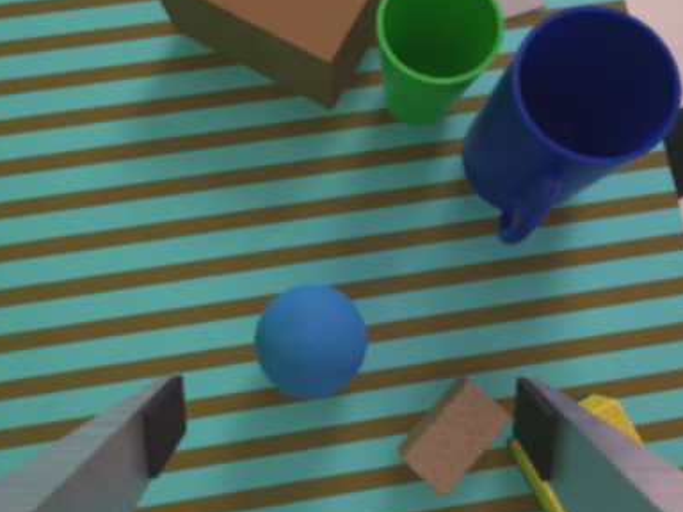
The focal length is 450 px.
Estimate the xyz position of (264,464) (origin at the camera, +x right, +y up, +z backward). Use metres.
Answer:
(-0.050, -0.135, -0.290)

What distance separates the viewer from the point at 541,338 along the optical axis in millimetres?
303

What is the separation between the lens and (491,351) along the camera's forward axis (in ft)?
0.989

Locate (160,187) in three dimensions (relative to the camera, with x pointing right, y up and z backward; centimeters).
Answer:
(-12.6, 4.7, -32.1)

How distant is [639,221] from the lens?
31.6 centimetres

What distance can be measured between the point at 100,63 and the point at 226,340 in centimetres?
22.3

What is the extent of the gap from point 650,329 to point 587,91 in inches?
6.48

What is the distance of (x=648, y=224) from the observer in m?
0.315

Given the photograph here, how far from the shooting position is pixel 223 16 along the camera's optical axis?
0.286 m

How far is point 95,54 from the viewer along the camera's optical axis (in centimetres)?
33.8

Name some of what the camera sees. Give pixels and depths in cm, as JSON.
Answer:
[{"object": "mug", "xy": [578, 104], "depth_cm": 30.2}, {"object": "box", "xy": [452, 434], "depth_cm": 26.7}, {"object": "cup", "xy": [434, 41], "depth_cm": 31.2}, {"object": "ball", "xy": [310, 340], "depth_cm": 23.7}]

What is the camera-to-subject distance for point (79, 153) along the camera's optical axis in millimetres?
325

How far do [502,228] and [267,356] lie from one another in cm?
16.0

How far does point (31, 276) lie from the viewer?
1.020 ft

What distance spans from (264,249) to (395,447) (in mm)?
158
